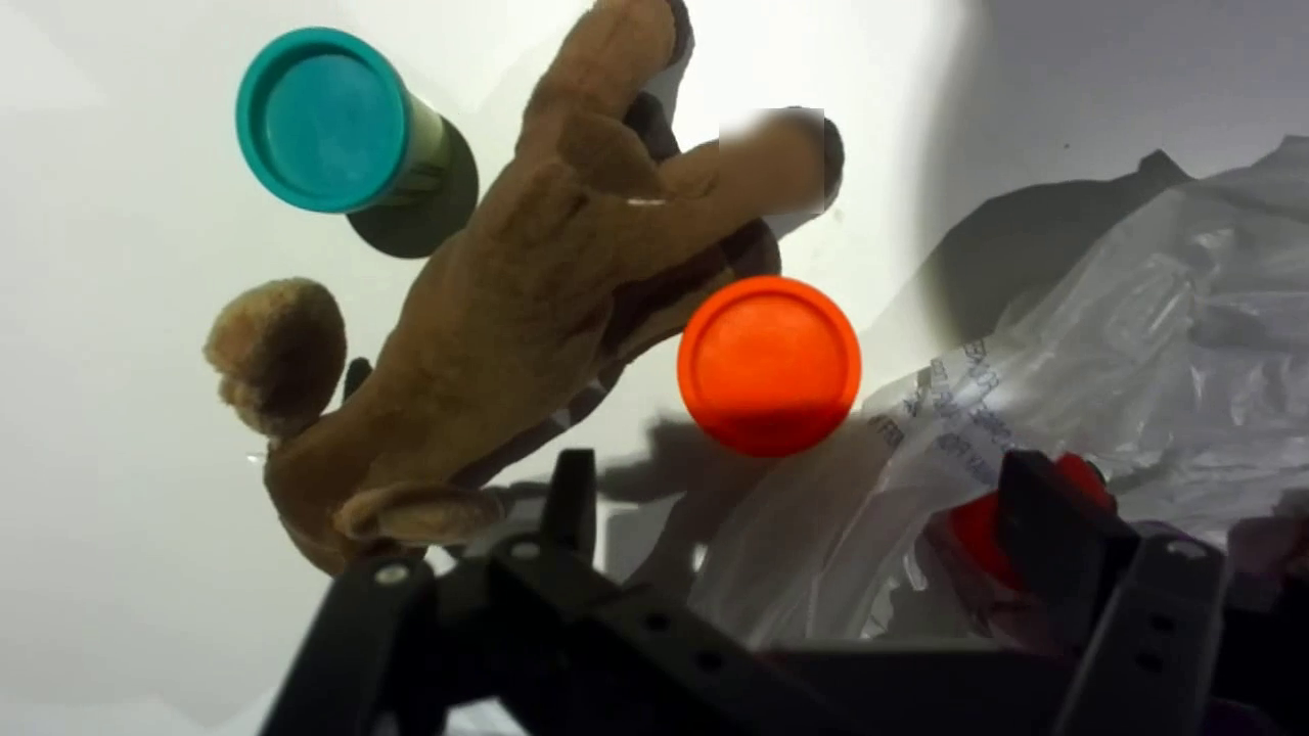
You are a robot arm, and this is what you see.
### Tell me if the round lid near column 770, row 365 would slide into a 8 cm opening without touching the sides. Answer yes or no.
Yes.

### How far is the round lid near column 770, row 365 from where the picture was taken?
~20.9 cm.

